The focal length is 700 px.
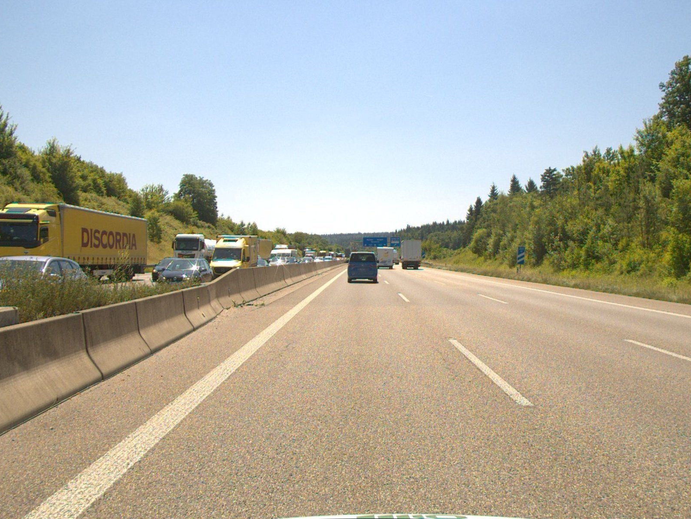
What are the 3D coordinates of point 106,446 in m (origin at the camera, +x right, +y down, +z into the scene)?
(-1.91, 1.43, 5.68)

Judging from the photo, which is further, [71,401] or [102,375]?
[102,375]

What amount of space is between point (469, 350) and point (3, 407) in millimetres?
7251

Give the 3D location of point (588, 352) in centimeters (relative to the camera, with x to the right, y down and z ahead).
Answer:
(398, 145, 1128)

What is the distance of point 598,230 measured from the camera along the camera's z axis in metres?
50.5

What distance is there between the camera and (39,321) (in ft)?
24.5

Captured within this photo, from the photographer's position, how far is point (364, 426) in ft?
20.9

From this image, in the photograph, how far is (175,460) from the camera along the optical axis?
5361 millimetres

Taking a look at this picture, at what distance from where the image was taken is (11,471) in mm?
5079

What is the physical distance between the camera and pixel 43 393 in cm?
706

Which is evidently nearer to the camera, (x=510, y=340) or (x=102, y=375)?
(x=102, y=375)

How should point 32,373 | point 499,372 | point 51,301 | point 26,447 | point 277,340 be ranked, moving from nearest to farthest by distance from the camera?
point 26,447
point 32,373
point 51,301
point 499,372
point 277,340

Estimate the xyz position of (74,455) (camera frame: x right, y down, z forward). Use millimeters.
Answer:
(-2053, 1418, 5402)

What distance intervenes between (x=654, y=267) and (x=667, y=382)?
33642mm

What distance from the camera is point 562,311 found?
1958 cm

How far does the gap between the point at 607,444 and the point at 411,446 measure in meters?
1.67

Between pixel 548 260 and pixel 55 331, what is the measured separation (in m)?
56.5

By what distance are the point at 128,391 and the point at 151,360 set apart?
2.52m

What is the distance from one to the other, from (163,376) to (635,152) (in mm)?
56507

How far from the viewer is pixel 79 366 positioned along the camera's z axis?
823cm

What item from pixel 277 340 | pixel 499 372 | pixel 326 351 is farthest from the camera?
pixel 277 340

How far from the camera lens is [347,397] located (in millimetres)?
7716

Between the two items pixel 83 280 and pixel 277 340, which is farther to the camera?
pixel 277 340
